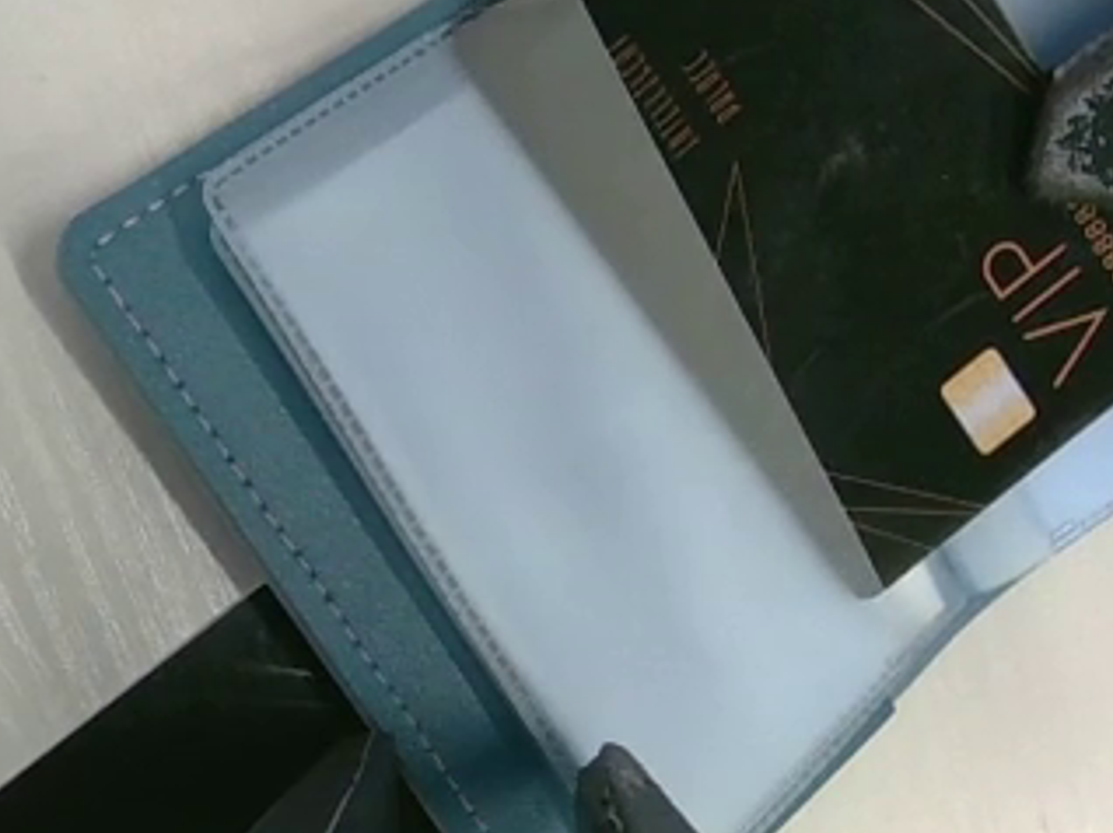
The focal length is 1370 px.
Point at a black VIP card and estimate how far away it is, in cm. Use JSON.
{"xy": [834, 85], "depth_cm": 15.5}
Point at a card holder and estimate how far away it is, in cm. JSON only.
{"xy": [537, 568], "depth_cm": 15.8}
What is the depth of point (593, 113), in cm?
15.3
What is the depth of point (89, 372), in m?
0.136
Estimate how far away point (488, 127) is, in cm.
15.0
